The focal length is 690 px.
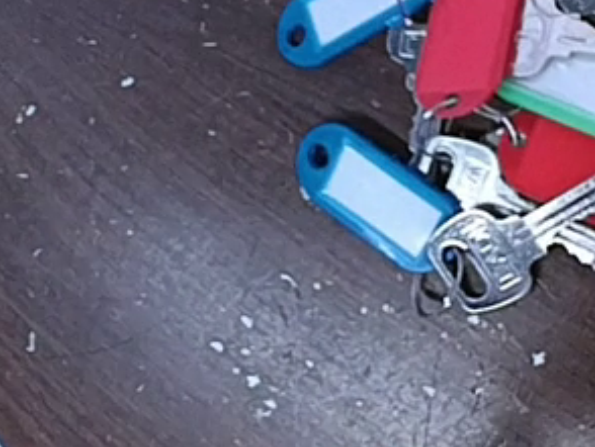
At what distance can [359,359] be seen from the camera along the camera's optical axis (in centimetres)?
17.6

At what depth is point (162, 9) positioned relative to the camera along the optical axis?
0.686 ft

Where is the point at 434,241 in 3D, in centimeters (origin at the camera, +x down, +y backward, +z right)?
(0.4, -15.9, 3.2)

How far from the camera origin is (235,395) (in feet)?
0.641

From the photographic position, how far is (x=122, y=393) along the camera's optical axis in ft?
0.713

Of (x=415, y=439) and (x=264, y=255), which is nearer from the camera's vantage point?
(x=415, y=439)

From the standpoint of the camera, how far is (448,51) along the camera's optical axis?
15.2 centimetres

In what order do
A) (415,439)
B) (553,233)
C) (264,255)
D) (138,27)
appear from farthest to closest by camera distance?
(138,27) → (264,255) → (415,439) → (553,233)

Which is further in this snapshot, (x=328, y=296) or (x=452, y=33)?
(x=328, y=296)

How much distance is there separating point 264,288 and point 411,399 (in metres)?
0.051

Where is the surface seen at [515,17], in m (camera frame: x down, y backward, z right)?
(-0.047, -0.147, 0.049)

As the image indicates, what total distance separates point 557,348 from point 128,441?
140mm

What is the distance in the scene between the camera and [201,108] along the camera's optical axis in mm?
201

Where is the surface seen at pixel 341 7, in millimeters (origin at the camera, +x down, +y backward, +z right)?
(-57, -174, 11)

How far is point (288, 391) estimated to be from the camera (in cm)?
18.7

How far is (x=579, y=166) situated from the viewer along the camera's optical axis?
0.143m

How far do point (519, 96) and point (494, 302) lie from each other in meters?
0.049

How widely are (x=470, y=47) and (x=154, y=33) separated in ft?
0.352

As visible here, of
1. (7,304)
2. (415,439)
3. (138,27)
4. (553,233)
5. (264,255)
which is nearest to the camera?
(553,233)

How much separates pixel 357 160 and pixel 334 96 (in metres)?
0.022

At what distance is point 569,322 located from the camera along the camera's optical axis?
0.150m

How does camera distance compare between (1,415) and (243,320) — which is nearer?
(243,320)

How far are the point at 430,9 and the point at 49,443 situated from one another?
0.199 m
